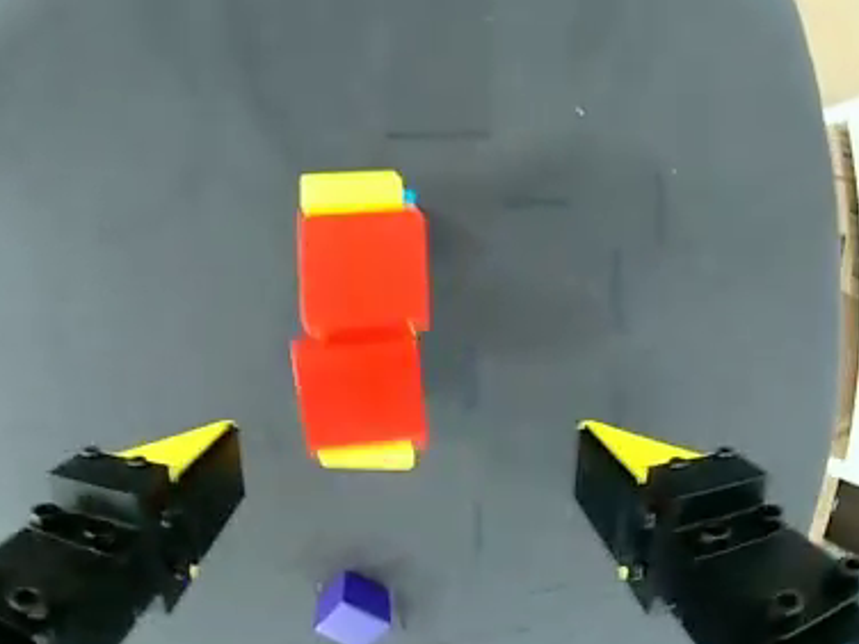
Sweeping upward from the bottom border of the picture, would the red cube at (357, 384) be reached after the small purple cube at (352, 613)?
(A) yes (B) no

(A) yes

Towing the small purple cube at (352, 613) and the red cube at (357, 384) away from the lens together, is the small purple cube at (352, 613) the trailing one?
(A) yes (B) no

(B) no

